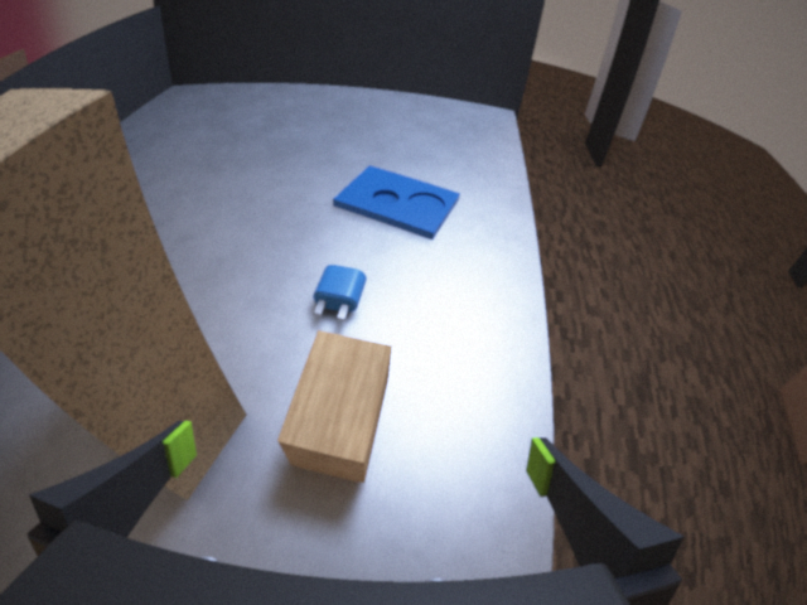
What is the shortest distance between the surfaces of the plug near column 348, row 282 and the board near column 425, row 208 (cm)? 9.8 centimetres
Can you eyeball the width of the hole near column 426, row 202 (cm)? 4.6 centimetres
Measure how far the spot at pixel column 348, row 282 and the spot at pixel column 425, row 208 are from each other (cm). 16.8 centimetres
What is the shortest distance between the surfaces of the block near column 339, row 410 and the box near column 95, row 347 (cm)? 4.7 centimetres
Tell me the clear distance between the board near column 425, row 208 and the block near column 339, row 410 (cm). 18.6 centimetres
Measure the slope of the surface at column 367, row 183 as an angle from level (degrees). 0 degrees
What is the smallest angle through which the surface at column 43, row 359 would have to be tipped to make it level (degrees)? 90 degrees
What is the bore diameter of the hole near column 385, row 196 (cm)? 3.3 centimetres
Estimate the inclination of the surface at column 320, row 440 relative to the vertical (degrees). 90 degrees
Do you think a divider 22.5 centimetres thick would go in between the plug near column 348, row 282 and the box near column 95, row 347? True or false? False
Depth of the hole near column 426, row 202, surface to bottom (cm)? 0.5 centimetres
